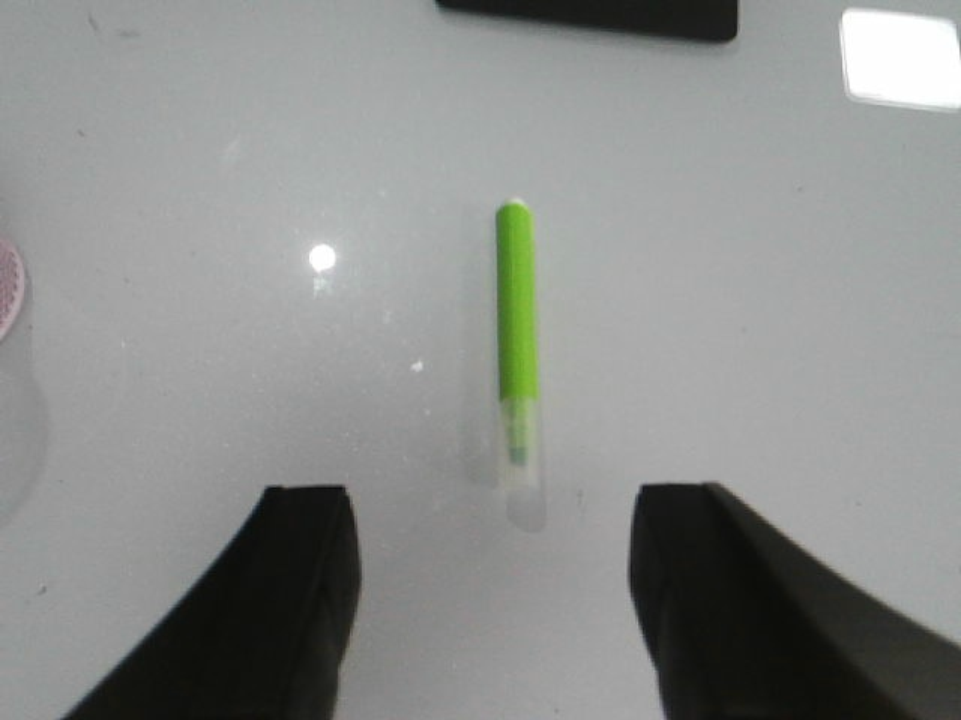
the green marker at [515, 224] width (mm): 16
physical length of the green marker at [515, 224] (mm): 128
